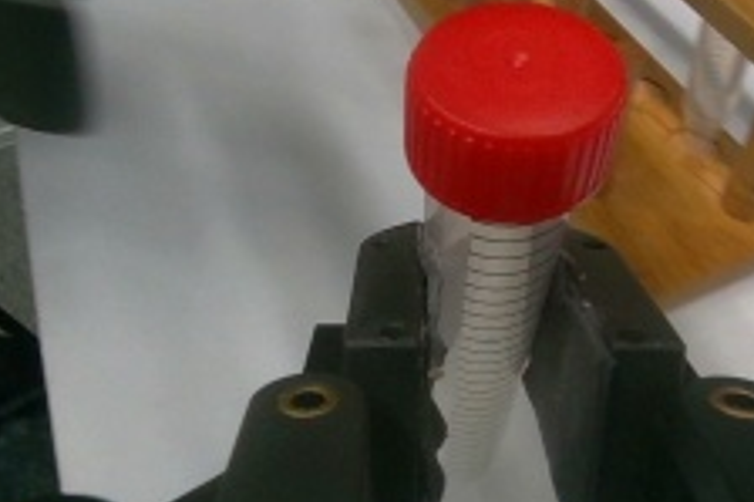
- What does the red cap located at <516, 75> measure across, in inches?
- Close to 0.6 in.
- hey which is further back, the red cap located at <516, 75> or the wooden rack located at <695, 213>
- The wooden rack is further.
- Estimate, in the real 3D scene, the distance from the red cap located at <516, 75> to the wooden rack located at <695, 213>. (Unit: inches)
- 7.9 in or so.
